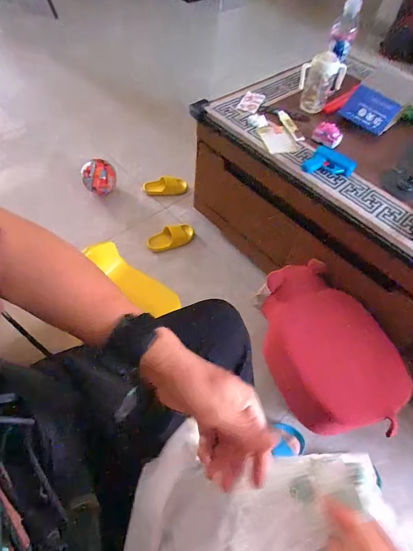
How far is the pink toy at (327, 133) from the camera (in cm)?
80.2
